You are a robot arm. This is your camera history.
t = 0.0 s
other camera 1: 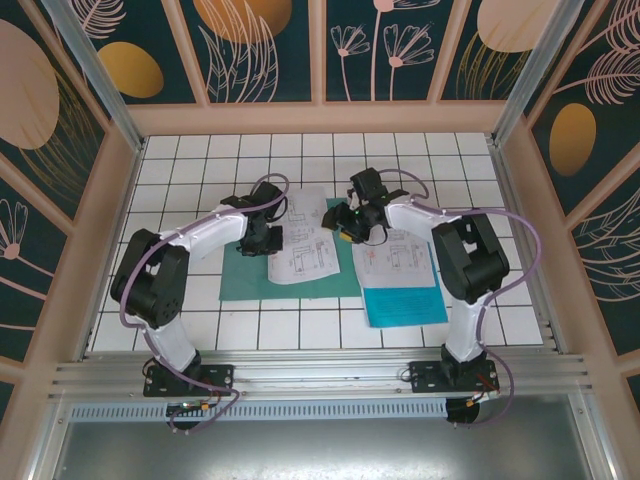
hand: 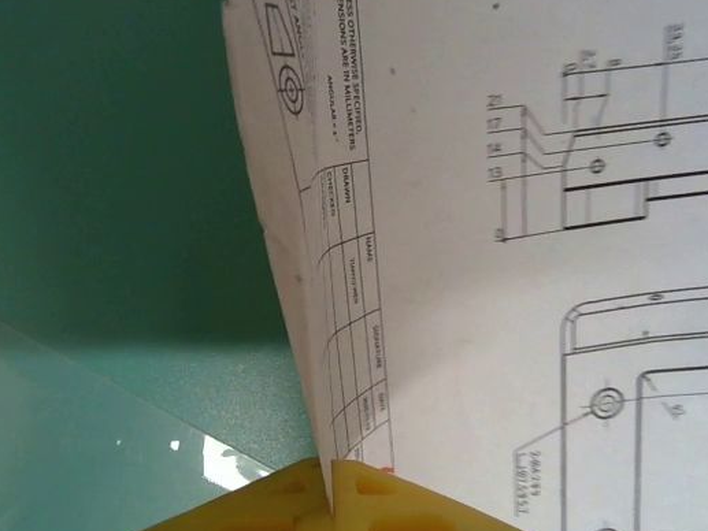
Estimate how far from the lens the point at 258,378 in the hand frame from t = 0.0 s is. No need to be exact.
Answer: Approx. 12 cm.
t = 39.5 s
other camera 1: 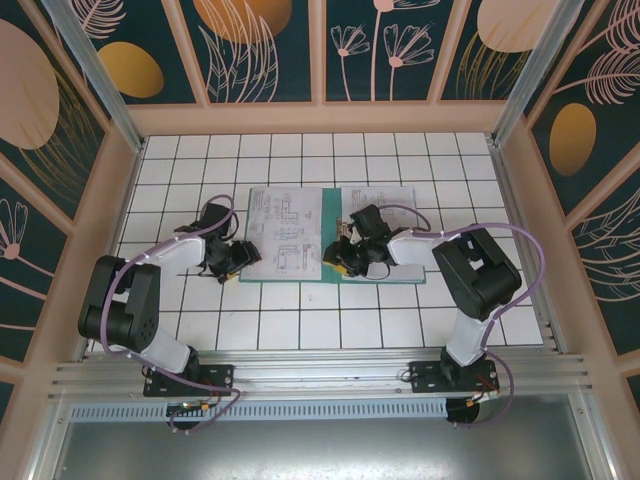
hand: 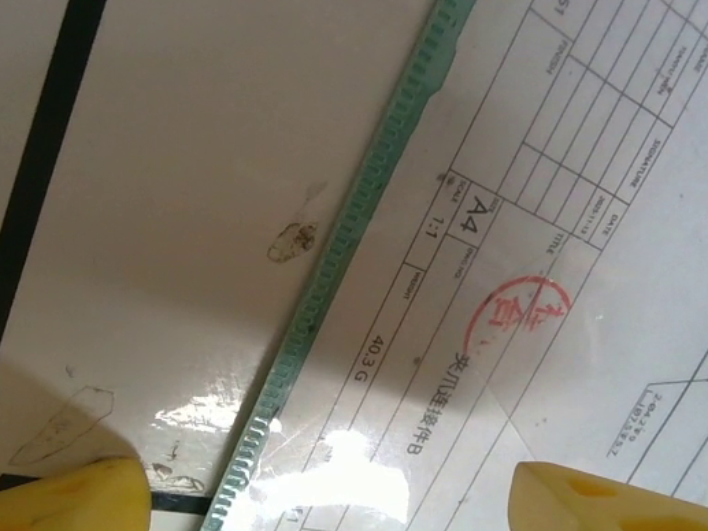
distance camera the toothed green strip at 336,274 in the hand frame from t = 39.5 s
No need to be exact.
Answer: Approx. 9 cm.
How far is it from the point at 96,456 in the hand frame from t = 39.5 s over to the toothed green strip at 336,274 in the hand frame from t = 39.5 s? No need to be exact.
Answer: Approx. 5 cm.
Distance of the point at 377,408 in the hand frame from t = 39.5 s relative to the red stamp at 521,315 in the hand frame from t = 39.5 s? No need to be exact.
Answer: Approx. 3 cm.
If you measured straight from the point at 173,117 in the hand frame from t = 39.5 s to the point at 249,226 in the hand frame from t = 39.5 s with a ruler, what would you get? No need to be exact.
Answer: Approx. 2 cm.
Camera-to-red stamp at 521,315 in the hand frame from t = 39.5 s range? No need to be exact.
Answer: Approx. 11 cm.
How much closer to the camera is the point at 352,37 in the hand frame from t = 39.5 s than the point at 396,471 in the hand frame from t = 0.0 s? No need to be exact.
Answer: 5 cm.
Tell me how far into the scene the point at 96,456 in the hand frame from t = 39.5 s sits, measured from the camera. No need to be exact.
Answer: Approx. 8 cm.
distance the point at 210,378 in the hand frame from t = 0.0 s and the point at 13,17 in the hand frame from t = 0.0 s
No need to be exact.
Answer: Approx. 8 cm.
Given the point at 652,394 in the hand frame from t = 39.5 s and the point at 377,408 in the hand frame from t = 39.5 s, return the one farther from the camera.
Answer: The point at 652,394 in the hand frame from t = 39.5 s.
